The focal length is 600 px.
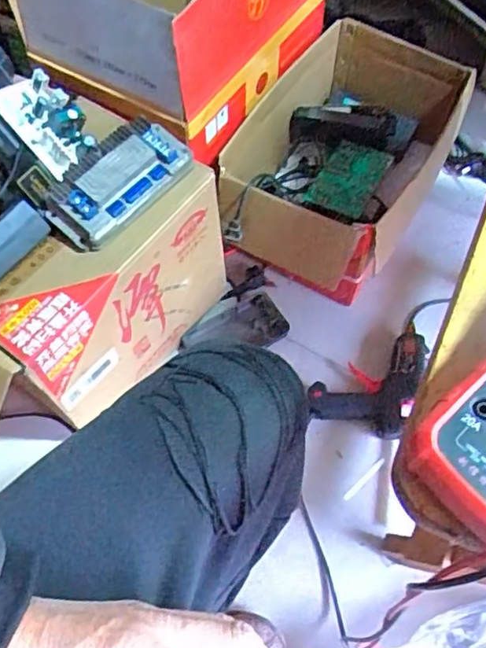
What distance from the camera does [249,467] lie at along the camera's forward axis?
0.39 meters

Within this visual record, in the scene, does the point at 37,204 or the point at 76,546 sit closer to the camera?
the point at 76,546

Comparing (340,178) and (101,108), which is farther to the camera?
(340,178)

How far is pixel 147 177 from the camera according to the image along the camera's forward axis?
68.3 centimetres

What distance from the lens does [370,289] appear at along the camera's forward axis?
102.9 centimetres

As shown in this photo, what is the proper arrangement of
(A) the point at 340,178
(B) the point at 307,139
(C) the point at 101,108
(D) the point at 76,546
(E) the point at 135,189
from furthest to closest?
(B) the point at 307,139 > (A) the point at 340,178 > (C) the point at 101,108 > (E) the point at 135,189 > (D) the point at 76,546

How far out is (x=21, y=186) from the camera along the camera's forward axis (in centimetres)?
72.5

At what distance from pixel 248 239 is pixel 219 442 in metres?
0.52

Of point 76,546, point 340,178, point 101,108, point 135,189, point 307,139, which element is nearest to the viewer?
point 76,546

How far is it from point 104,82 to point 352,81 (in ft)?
1.48

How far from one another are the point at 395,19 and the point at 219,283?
68.1 centimetres

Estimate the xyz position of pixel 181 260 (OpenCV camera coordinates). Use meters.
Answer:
(-0.080, -0.082, 0.767)

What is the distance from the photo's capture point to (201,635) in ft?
0.98

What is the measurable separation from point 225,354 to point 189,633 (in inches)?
7.03

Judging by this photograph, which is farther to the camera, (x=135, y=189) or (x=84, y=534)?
(x=135, y=189)

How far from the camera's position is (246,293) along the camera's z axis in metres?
0.95

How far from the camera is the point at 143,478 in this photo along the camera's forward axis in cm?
38.2

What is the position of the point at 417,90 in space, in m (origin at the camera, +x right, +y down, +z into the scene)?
(0.287, -0.385, 0.976)

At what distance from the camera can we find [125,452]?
393 millimetres

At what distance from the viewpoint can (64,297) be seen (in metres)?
0.65

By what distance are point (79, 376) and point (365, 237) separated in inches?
16.00

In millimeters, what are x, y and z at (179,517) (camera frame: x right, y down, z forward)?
(-39, 120, 372)

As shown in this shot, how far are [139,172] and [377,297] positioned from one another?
51.3 centimetres
